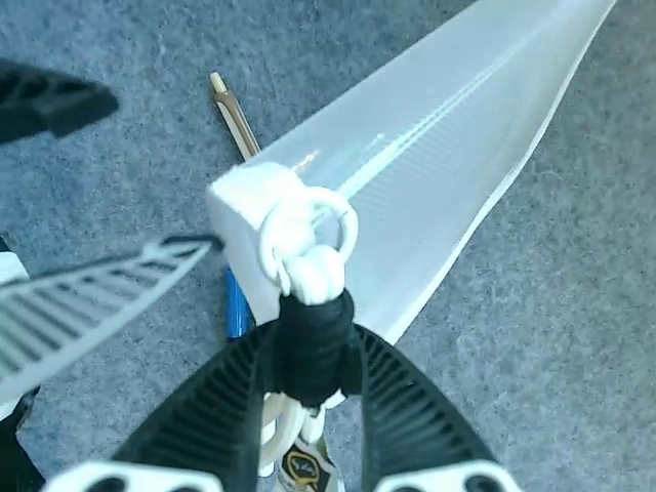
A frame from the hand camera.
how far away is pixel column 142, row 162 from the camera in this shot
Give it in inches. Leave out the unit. 10.3
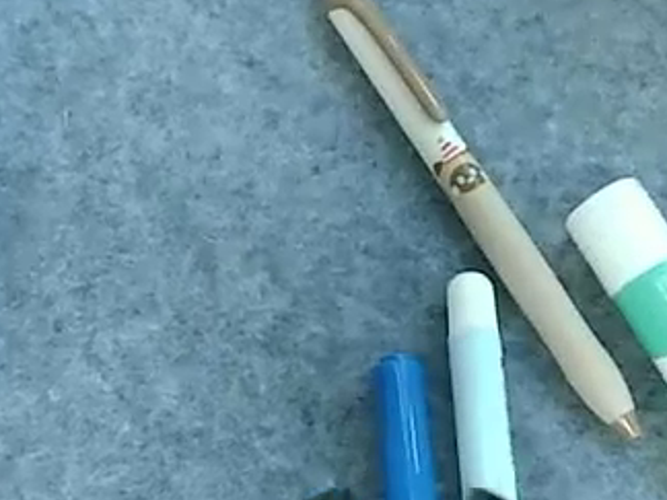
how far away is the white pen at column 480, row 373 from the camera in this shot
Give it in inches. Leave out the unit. 7.9
